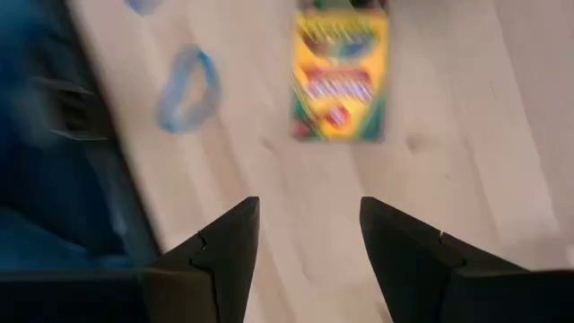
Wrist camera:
claw alignment to the yellow-green crayon box near (342,36) = 3.4 centimetres right, then 6.6 centimetres up.
fingertip plane to the yellow-green crayon box near (342,36) = 15.5 centimetres.
